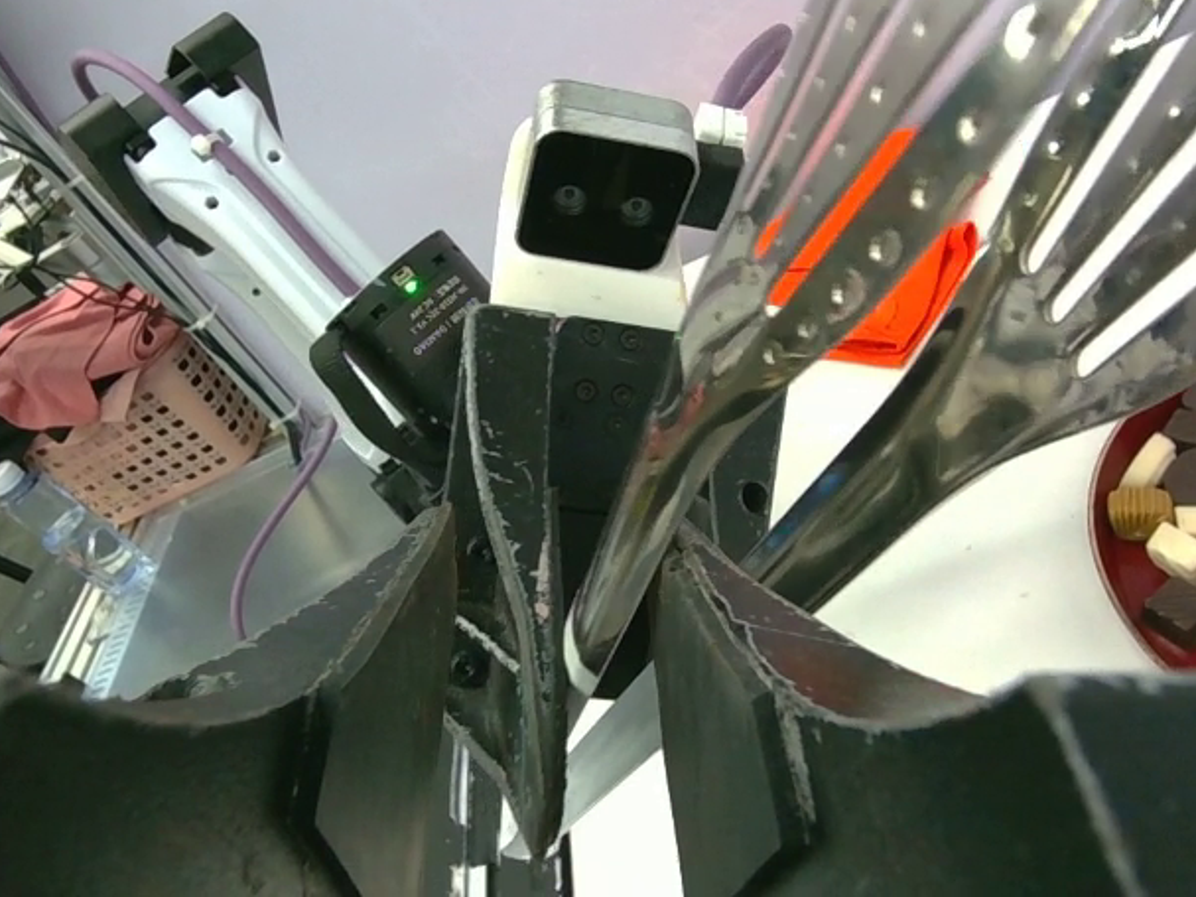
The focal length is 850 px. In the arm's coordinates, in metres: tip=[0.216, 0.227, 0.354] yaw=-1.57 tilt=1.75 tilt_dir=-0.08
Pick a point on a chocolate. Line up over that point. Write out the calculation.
Chocolate: pixel (1185, 616)
Spot straight below the gripper: below the image
Error right in the image ≈ 0.174 m
Error up in the image ≈ 0.145 m
Image right, in the arm's axes = (cos(yaw), sin(yaw)) = (cos(-1.57), sin(-1.57)) = (0.001, -1.000)
Image up, in the arm's axes = (-sin(yaw), cos(yaw)) = (1.000, 0.001)
Move = error right · image right + error up · image up = 0.174 · (0.001, -1.000) + 0.145 · (1.000, 0.001) = (0.145, -0.174) m
Target = tip + move = (0.216, 0.227) + (0.145, -0.174) = (0.361, 0.053) m
Distance to move = √(0.145² + (-0.174)²) = 0.226 m
Lined up before the move (within 0.02 m)? 0.226 ≥ 0.02, so no
